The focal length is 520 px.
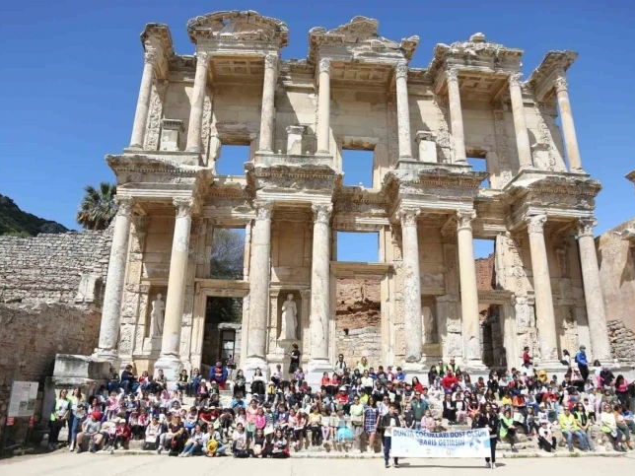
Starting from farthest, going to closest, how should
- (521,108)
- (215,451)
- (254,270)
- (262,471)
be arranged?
(521,108)
(254,270)
(215,451)
(262,471)

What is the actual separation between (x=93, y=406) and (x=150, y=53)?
13702 mm

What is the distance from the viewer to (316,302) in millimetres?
17096

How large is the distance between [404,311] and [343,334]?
13.8 meters

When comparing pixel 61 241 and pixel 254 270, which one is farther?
pixel 61 241

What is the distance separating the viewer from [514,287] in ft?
66.6

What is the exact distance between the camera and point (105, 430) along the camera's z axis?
12.0 m

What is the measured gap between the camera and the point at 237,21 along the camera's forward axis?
823 inches

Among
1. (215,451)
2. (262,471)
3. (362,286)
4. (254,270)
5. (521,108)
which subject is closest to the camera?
(262,471)

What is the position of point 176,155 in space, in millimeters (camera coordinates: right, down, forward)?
(-4989, -2942, 18646)

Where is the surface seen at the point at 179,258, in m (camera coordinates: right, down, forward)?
(-4.62, 0.70, 17.66)

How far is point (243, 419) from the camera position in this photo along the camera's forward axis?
1216 centimetres

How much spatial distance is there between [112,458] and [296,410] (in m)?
4.14

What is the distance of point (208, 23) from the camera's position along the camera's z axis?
68.7ft

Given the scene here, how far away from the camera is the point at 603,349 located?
17.5 meters

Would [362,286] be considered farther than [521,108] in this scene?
Yes

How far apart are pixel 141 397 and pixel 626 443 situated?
1210 centimetres

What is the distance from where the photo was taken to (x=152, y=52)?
20384 millimetres

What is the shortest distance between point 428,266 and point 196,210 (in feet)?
30.0

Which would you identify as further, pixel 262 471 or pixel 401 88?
pixel 401 88

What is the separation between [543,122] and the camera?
2273 cm

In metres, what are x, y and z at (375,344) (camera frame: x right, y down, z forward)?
(3.31, 6.11, 29.96)

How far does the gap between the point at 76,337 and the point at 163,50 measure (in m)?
11.6
